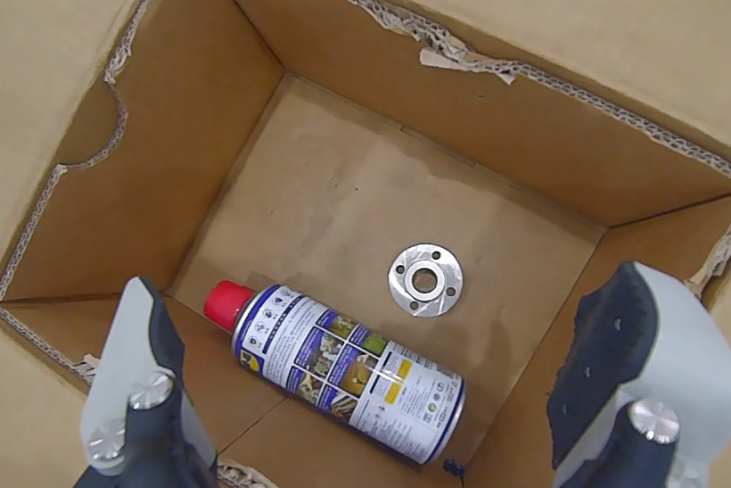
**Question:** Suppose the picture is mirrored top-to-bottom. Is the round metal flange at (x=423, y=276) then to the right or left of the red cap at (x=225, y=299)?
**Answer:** right

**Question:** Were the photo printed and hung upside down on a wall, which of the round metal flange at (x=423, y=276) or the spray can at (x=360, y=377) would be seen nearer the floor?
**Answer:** the round metal flange

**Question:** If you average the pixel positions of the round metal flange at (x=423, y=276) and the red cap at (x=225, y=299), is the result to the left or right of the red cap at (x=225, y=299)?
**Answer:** right

